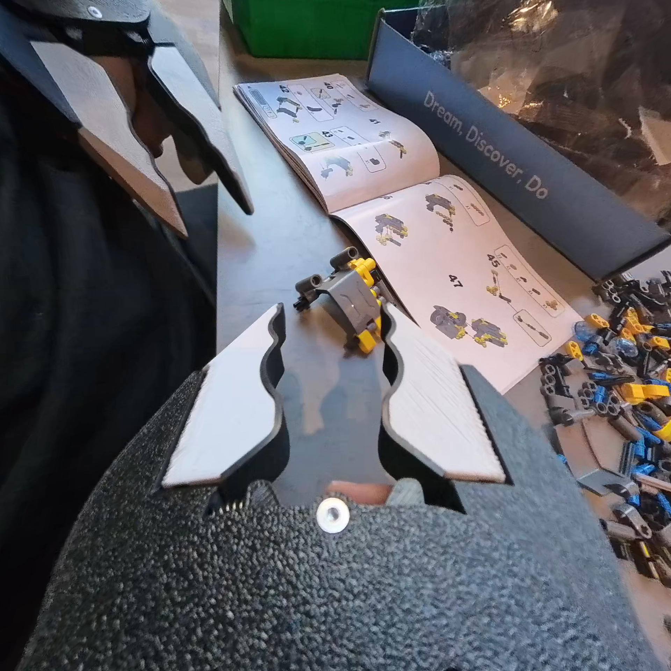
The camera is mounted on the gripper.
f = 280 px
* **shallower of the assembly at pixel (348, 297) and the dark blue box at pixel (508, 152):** The assembly
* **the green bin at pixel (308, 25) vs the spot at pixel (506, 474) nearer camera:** The spot at pixel (506, 474)
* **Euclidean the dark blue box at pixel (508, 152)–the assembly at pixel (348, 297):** 21 centimetres
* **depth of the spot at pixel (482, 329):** 20 centimetres
